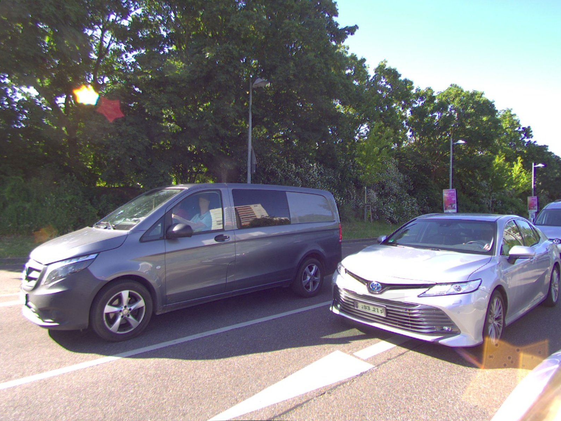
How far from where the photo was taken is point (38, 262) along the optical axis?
3.80 m

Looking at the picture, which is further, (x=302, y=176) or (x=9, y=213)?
(x=302, y=176)

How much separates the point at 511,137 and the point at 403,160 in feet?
99.8

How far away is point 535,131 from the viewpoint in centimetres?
5170

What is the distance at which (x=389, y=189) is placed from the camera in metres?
26.8

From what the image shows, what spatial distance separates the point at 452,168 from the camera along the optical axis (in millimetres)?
31251

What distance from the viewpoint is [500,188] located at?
1483 inches

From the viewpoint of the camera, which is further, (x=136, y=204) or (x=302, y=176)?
(x=302, y=176)

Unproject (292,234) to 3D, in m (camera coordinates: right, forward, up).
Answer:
(0.19, 5.68, -0.37)

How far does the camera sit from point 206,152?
15289 mm

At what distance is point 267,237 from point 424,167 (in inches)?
1239

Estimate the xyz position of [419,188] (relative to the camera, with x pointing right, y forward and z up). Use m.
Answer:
(12.03, 31.21, 1.84)

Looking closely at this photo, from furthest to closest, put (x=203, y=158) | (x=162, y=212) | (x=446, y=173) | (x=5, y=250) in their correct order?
(x=446, y=173) > (x=203, y=158) > (x=5, y=250) > (x=162, y=212)

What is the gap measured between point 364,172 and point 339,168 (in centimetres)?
198

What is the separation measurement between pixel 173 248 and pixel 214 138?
10.4 meters

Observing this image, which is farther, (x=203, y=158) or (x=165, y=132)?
(x=203, y=158)

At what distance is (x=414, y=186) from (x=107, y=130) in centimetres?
2784

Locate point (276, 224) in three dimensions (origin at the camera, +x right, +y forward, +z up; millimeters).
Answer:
(-72, 5472, -209)

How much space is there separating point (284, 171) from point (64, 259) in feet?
54.9

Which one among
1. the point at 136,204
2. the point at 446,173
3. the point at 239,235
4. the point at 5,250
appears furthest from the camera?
the point at 446,173

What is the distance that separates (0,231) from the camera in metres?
10.7

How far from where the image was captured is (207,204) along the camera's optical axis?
509 cm

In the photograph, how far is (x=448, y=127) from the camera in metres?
29.3
